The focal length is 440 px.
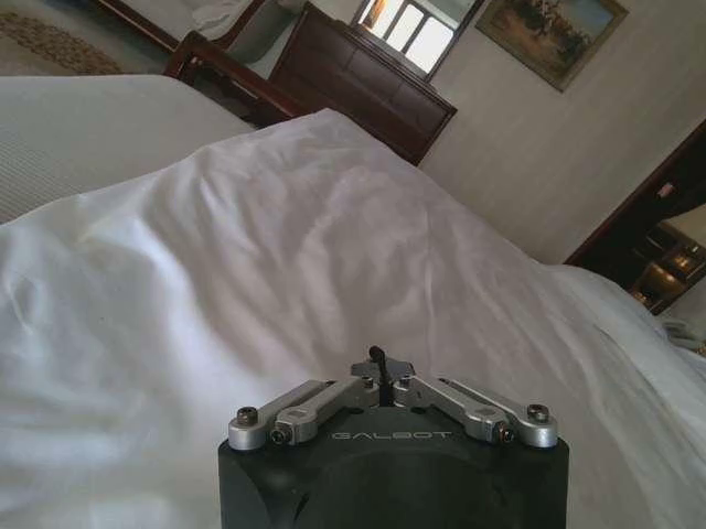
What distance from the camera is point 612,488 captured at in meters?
0.561

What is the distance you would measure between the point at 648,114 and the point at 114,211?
3.756 m

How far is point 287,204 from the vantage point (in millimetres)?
621

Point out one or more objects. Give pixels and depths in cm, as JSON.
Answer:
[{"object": "white duvet", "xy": [277, 254], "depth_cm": 50.4}]

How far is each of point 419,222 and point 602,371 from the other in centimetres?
47.8

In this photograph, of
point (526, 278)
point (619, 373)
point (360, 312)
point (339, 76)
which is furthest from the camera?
point (339, 76)

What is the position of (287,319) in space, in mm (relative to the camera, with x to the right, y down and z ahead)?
(-66, 47, 425)

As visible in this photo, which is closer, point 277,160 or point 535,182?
point 277,160

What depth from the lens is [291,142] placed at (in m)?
0.940

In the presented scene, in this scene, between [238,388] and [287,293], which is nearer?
[238,388]

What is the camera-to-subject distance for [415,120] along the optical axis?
9.480 feet

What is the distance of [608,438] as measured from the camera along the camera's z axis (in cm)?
67.1

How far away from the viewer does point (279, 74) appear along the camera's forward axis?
9.344 ft

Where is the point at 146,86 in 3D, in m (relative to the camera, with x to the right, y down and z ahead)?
(-0.582, -0.515, 1.204)

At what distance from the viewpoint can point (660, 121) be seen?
10.323 feet

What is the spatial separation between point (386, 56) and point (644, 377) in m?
2.385

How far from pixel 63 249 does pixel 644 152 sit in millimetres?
3876

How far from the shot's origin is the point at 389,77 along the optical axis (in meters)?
2.801
